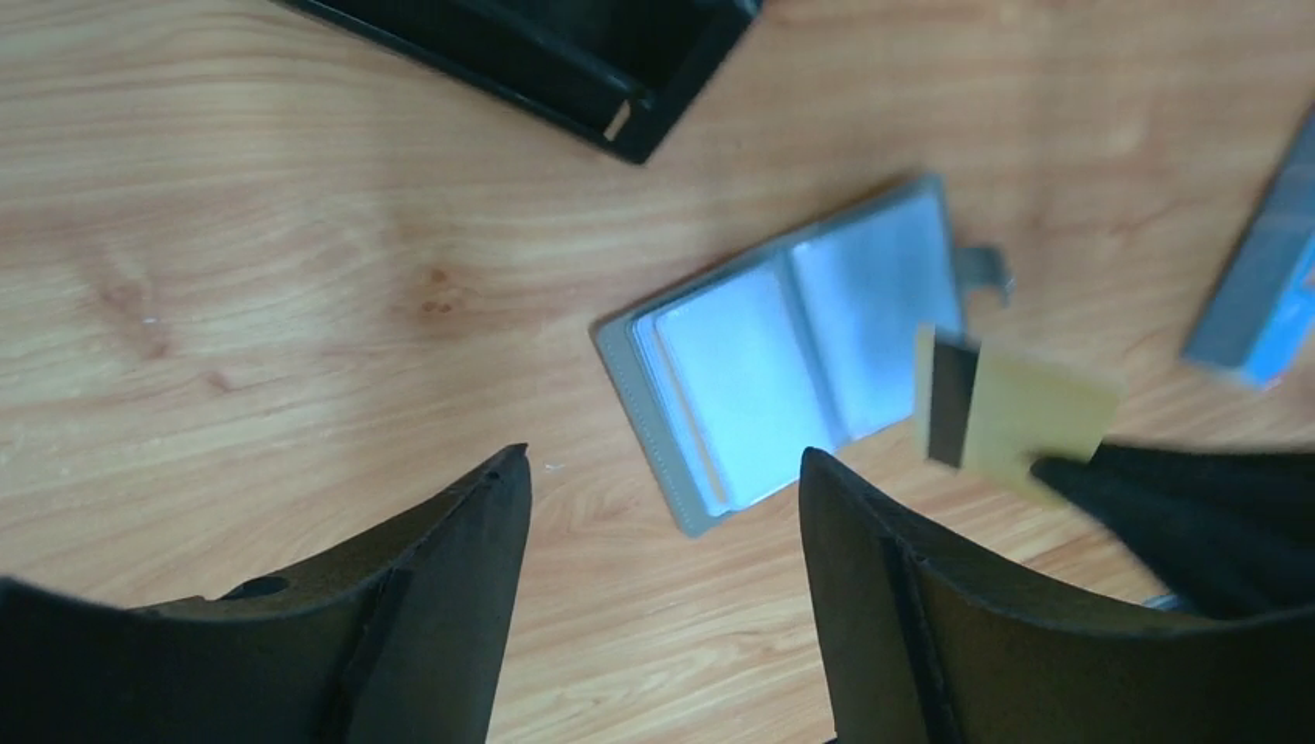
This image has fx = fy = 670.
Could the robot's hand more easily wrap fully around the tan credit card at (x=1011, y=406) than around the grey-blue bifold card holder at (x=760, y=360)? yes
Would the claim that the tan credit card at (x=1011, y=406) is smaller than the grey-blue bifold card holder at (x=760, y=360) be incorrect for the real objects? no
